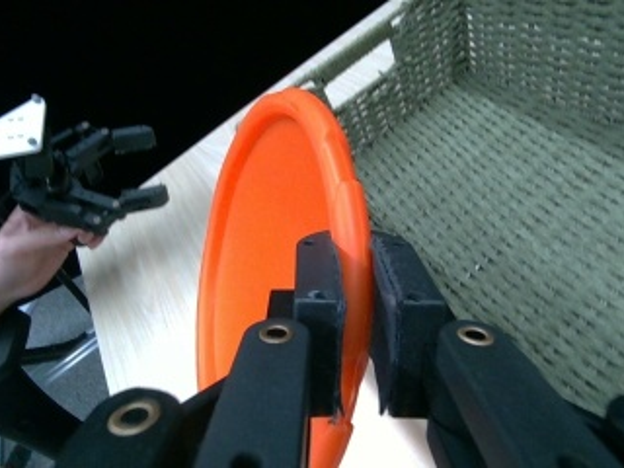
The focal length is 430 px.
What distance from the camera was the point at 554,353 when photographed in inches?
11.06

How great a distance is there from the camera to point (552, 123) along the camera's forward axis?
386mm

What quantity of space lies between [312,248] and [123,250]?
1.634ft

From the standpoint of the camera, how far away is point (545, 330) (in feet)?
0.956

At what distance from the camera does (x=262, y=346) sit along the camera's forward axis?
0.221 ft

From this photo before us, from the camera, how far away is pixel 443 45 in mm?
430

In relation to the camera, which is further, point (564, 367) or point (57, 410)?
point (57, 410)

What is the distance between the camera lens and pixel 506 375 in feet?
0.197

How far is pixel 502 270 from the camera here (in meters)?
0.327

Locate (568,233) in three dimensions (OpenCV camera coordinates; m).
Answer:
(0.196, -0.001, 0.324)

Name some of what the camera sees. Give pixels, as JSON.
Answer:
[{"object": "plate", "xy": [272, 213]}]

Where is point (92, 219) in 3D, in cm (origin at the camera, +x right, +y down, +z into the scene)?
(-20.1, -1.3, 38.5)

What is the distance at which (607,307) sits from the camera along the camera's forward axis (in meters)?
0.286

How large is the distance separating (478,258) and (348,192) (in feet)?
0.891

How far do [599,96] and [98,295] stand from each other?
551 millimetres

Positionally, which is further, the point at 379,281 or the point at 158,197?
the point at 158,197

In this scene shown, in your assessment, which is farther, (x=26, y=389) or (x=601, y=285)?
(x=26, y=389)

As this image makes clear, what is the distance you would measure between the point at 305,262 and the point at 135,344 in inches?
15.82
